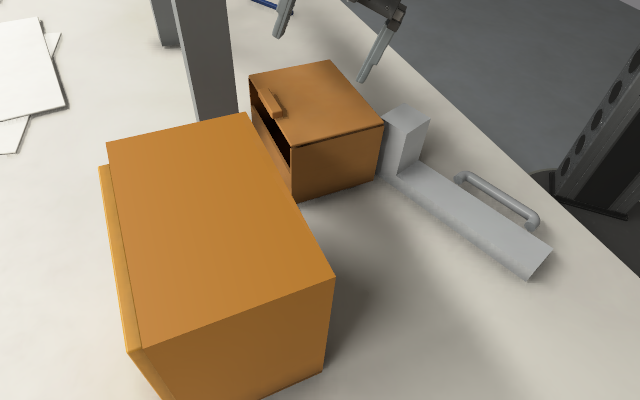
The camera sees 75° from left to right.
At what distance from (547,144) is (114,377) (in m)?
1.994

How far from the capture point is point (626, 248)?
4.001 feet

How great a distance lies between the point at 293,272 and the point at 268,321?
4.3cm

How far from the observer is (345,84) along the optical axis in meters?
0.640

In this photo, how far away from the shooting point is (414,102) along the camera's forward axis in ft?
2.683

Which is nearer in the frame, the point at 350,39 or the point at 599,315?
the point at 599,315

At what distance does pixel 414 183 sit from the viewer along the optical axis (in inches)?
25.01

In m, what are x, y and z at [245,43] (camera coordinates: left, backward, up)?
(0.167, -0.938, 0.350)

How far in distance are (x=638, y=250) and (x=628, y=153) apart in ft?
0.959

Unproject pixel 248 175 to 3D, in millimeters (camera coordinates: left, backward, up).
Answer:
(65, -383, 22)

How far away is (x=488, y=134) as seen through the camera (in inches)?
76.93

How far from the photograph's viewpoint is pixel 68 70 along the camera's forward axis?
2.734 feet

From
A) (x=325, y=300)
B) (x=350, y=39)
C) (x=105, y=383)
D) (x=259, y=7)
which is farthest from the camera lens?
(x=259, y=7)

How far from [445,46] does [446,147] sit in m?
2.016

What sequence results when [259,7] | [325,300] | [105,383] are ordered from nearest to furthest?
1. [325,300]
2. [105,383]
3. [259,7]

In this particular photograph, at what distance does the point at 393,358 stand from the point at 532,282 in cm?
22.4

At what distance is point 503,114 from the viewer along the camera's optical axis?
2066 millimetres

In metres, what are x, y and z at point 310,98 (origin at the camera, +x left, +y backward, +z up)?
(0.014, -0.611, 0.148)

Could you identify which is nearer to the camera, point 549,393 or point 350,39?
point 549,393

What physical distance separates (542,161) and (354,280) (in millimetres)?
1624

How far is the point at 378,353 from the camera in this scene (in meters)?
0.482

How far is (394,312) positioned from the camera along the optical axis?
0.518 m

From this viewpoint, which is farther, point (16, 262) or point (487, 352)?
point (16, 262)
